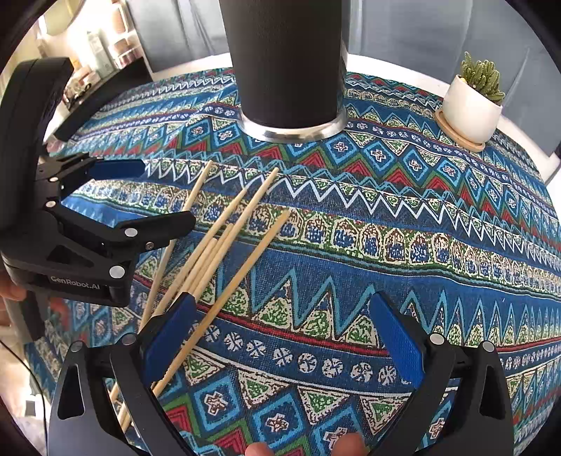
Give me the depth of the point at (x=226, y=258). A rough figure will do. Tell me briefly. From the viewpoint of this photo, the point at (x=226, y=258) is 0.13 m away.
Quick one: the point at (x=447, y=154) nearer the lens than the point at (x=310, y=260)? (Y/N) N
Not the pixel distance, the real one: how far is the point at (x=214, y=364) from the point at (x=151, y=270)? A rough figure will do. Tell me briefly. Between the point at (x=214, y=364) and the point at (x=151, y=270), the distance is 0.08 m.
